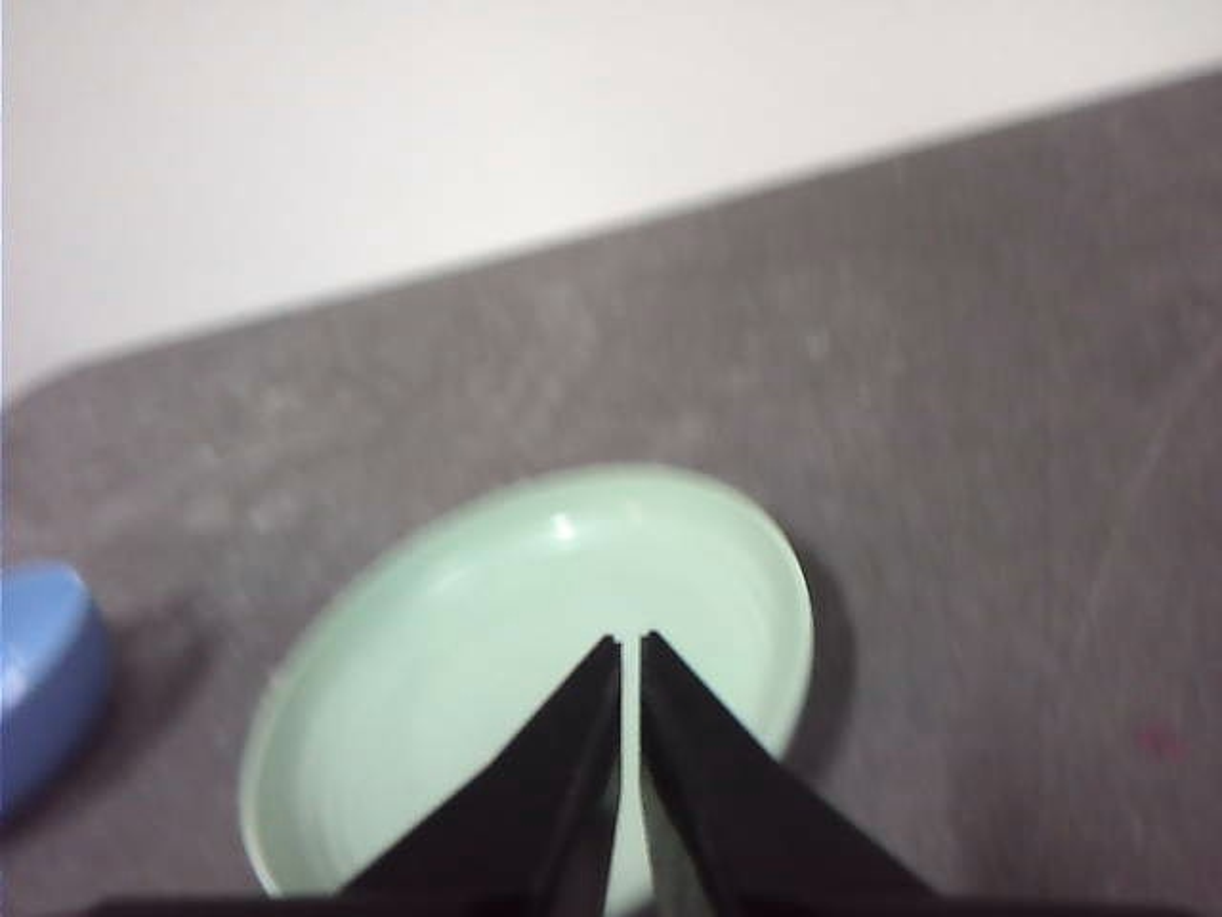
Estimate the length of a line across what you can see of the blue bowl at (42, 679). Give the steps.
Real size ≈ 9.3 cm
Edges: (56, 564), (56, 776)
Size in the image = 776 − 564 = 212 px
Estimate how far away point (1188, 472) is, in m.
0.30
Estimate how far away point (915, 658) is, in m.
0.28
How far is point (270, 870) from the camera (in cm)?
25.6
